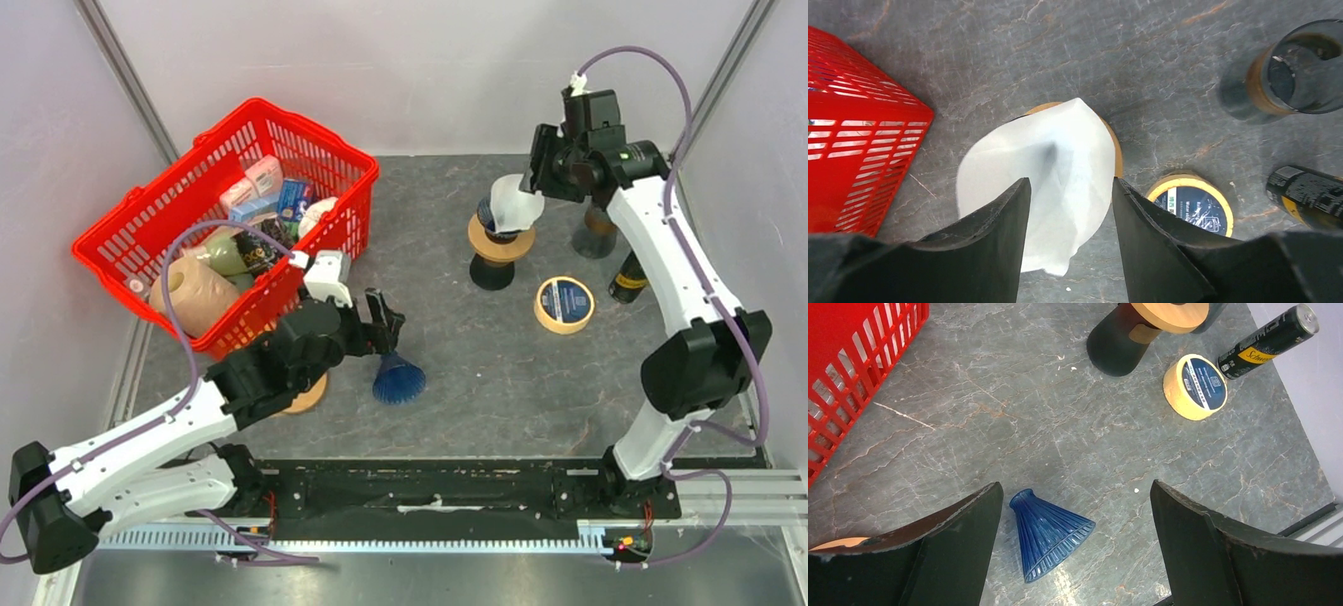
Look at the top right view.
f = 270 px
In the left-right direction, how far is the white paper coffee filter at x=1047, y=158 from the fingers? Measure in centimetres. left: 1.5 centimetres
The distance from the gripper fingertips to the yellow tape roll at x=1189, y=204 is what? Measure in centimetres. 23.7 centimetres
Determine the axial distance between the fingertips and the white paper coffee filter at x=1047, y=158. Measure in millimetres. 27 millimetres
